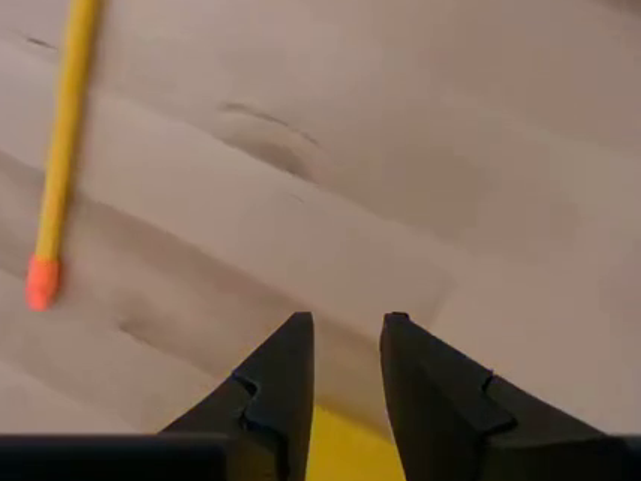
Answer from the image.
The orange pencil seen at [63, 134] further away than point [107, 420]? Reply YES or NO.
NO.
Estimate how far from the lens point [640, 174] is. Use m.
0.150
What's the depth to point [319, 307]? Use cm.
18.1
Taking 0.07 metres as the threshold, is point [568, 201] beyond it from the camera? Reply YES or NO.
YES.
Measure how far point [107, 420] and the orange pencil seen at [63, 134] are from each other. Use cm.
12.8
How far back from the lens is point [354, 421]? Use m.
0.192
